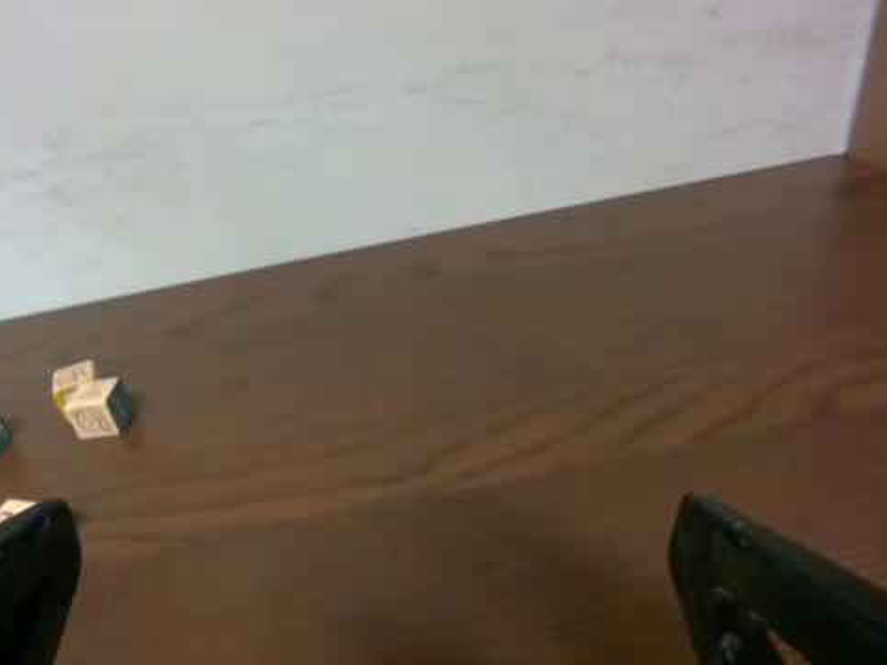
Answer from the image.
The white block seen at column 98, row 403 never gets reached by a sideways scan starting at the image centre if the scan goes which way, right or left? Right
With sorted(objs, key=lambda o: -o.x), would the yellow-sided block seen at column 74, row 375 appear before or after a detection at the image's centre column? After
After a pan to centre the yellow-sided block seen at column 74, row 375 that goes twice as far as needed, on which side of centre does the yellow-sided block seen at column 74, row 375 end up, right or left? Right
